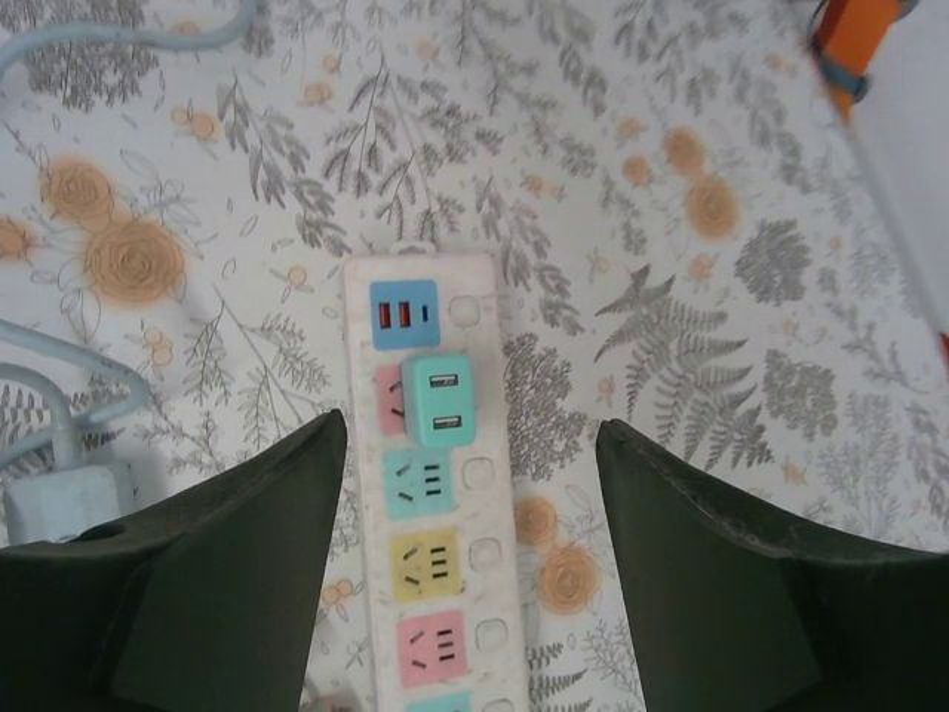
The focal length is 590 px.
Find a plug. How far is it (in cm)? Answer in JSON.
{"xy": [439, 399], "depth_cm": 25.1}
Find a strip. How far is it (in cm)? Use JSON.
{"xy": [482, 594], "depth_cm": 29.9}
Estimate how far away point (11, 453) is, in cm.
26.1
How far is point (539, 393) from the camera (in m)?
0.34
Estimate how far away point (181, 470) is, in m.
0.29
